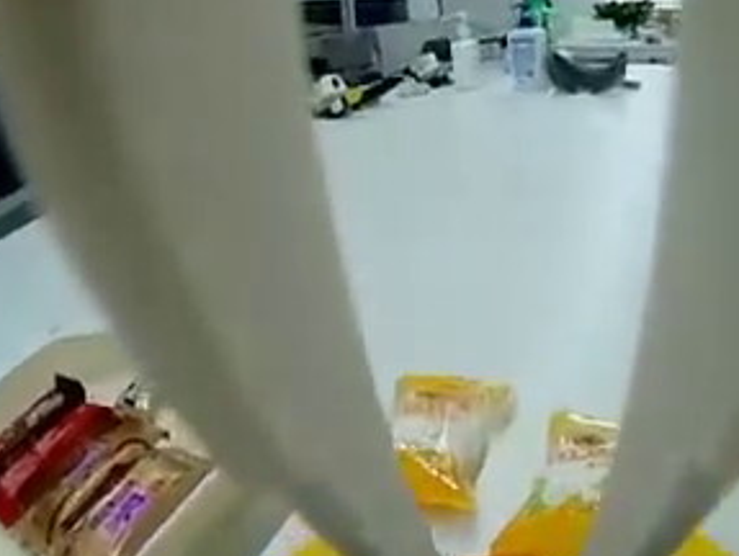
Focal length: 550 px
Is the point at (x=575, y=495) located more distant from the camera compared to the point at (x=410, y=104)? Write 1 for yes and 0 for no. 0
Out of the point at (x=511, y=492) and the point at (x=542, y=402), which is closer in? point at (x=511, y=492)
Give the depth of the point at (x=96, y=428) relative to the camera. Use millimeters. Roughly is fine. 232
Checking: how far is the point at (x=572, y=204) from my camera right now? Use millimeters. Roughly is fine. 421
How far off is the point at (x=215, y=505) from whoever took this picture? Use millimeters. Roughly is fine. 183
